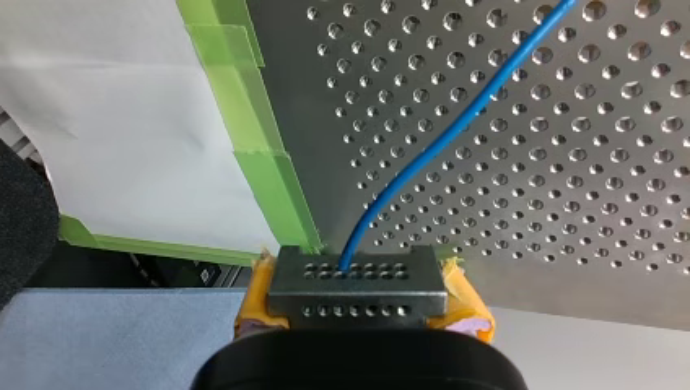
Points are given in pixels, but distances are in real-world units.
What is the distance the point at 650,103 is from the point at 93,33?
322 millimetres

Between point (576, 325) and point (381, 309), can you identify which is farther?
point (576, 325)

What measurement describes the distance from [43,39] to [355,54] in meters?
0.227

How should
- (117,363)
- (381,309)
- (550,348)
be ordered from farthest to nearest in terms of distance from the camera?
(117,363)
(550,348)
(381,309)

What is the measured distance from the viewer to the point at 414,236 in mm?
363

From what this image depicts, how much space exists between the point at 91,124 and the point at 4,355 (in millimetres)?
339

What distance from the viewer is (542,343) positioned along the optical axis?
0.472 m

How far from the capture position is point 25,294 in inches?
19.84

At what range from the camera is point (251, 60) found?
0.287 metres

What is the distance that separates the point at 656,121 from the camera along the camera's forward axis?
0.784ft

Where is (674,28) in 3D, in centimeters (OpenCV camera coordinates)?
(13.8, -7.6, 20.6)

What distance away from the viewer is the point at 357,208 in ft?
1.167

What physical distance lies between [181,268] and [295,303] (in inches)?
34.55

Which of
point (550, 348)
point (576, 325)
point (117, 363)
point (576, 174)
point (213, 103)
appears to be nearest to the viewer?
point (576, 174)

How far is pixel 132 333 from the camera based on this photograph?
514 mm

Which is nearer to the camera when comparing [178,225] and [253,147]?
[253,147]

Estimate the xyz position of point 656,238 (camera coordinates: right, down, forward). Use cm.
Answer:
(18.3, 1.7, 29.1)

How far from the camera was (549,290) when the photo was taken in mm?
356

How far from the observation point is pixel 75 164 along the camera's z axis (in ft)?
1.458

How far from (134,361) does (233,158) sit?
1.028ft

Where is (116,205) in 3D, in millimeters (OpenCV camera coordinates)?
(-218, -3, 464)

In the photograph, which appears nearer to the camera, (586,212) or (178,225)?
(586,212)
